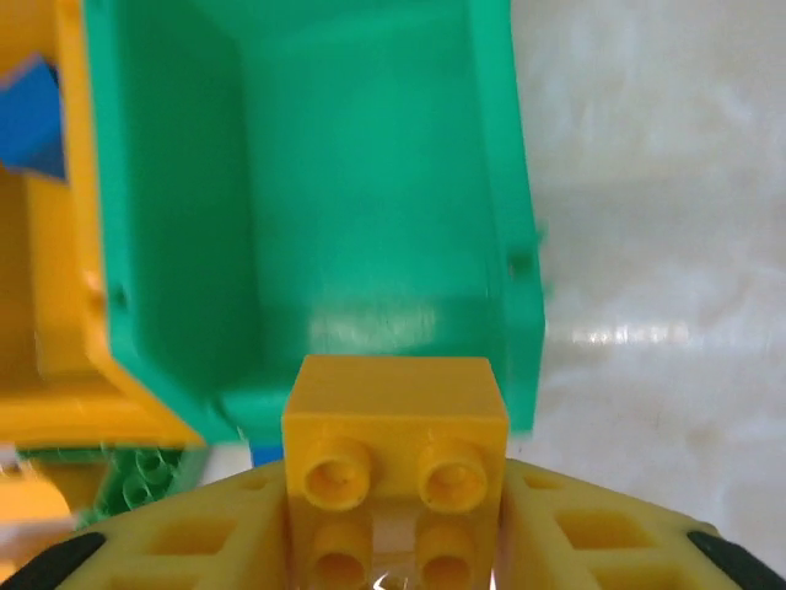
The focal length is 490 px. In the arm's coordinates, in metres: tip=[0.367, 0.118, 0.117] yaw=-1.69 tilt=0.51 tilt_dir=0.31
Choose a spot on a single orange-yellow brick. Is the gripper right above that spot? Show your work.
Single orange-yellow brick: pixel (396, 412)
Spot straight below the gripper: (396, 482)
Error right in the image ≈ 0.005 m
Error up in the image ≈ 0.019 m
Image right, in the arm's axes = (cos(yaw), sin(yaw)) = (cos(-1.69), sin(-1.69)) = (-0.119, -0.993)
Image up, in the arm's axes = (-sin(yaw), cos(yaw)) = (0.993, -0.119)
Move = error right · image right + error up · image up = 0.005 · (-0.119, -0.993) + 0.019 · (0.993, -0.119) = (0.018, -0.007) m
New position = tip + move = (0.367, 0.118) + (0.018, -0.007) = (0.385, 0.111) m
Distance to move = √(0.018² + (-0.007)²) = 0.019 m
Lined up (within 0.02 m)? 0.019 < 0.02, so yes
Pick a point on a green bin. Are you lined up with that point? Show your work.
Green bin: pixel (307, 221)
Spot straight below the gripper: (396, 482)
Error right in the image ≈ -0.062 m
Error up in the image ≈ 0.070 m
Image right, in the arm's axes = (cos(yaw), sin(yaw)) = (cos(-1.69), sin(-1.69)) = (-0.119, -0.993)
Image up, in the arm's axes = (-sin(yaw), cos(yaw)) = (0.993, -0.119)
Move = error right · image right + error up · image up = -0.062 · (-0.119, -0.993) + 0.070 · (0.993, -0.119) = (0.077, 0.053) m
New position = tip + move = (0.367, 0.118) + (0.077, 0.053) = (0.444, 0.171) m
Distance to move = √(0.077² + 0.053²) = 0.093 m
Lined up (within 0.02 m)? 0.093 ≥ 0.02, so no
